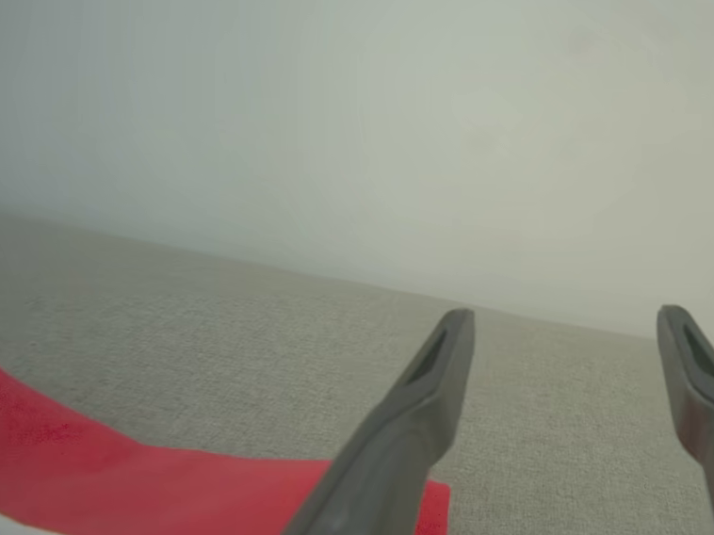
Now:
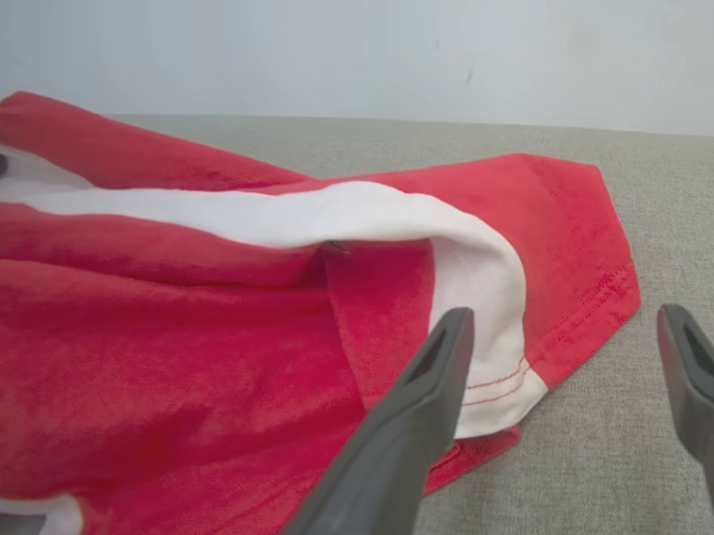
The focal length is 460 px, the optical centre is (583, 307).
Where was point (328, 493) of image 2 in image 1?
on the gripper
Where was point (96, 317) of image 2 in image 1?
out of view
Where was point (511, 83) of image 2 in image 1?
[395, 235]
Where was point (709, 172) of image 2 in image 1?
[556, 401]
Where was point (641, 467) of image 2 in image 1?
out of view
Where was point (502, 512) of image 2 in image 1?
out of view
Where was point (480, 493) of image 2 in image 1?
out of view
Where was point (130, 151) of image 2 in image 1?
out of view
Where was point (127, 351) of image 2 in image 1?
out of view
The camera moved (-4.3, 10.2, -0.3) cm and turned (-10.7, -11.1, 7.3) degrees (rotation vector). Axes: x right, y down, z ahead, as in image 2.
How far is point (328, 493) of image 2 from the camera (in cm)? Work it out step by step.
Same point in image 1: it moves with the camera, so can't triangulate
Estimated depth ~ 6.6 cm
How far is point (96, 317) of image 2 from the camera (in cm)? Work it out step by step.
Same point in image 1: out of view, so can't triangulate
Estimated depth ~ 14.1 cm
